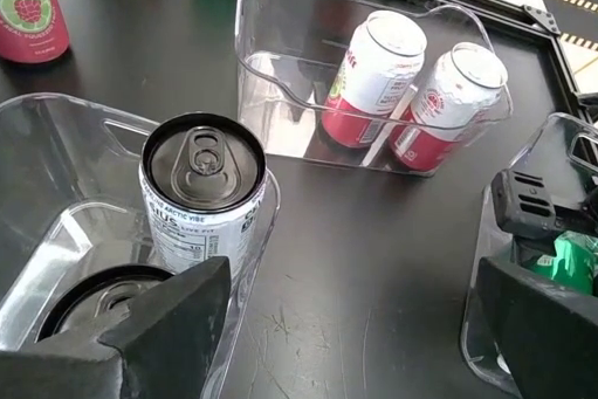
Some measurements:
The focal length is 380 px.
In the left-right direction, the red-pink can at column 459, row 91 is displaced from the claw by 10.8 cm to the right.
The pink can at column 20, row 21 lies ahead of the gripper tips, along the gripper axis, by 24.5 cm.
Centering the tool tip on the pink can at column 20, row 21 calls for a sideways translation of 25.6 cm to the left.
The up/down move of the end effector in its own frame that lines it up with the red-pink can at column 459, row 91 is 3.5 cm up.
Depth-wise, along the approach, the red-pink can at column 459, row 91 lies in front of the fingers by 24.1 cm.
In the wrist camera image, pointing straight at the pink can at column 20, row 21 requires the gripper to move up.
